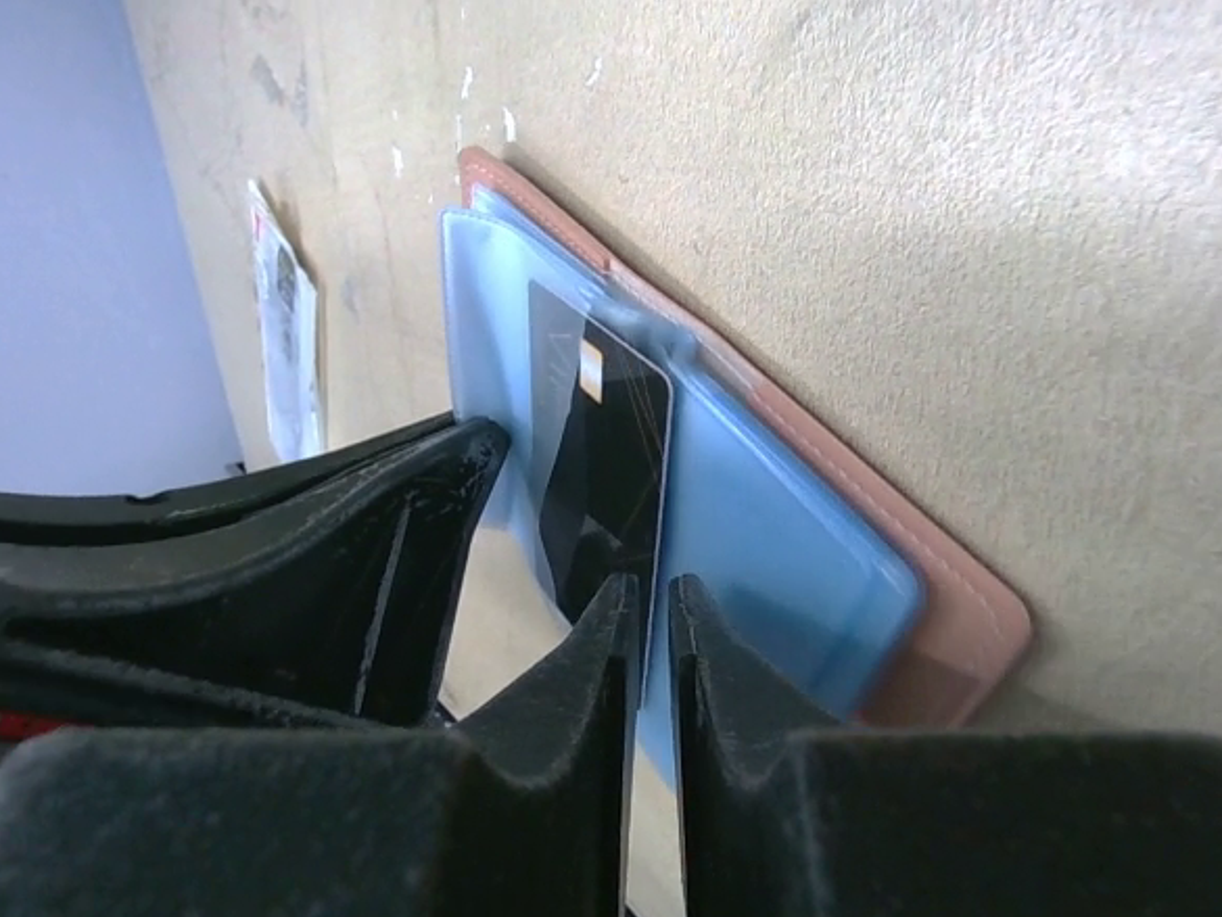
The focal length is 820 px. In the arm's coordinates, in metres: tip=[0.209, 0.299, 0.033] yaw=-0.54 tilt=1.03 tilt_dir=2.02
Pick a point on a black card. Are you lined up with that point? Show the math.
Black card: at (606, 483)
Spot straight below the gripper: (711, 570)
Error right in the picture ≈ -0.034 m
Error up in the picture ≈ 0.008 m
Picture right, in the arm's axes = (cos(yaw), sin(yaw)) = (cos(-0.54), sin(-0.54)) = (0.858, -0.514)
Picture up, in the arm's axes = (-sin(yaw), cos(yaw)) = (0.514, 0.858)
Move = error right × picture right + error up × picture up = -0.034 × (0.858, -0.514) + 0.008 × (0.514, 0.858) = (-0.025, 0.024) m
New position = tip + move = (0.209, 0.299) + (-0.025, 0.024) = (0.184, 0.323) m
Length of the move = √((-0.025)² + 0.024²) = 0.035 m
Lined up (within 0.02 m)? 0.035 ≥ 0.02, so no
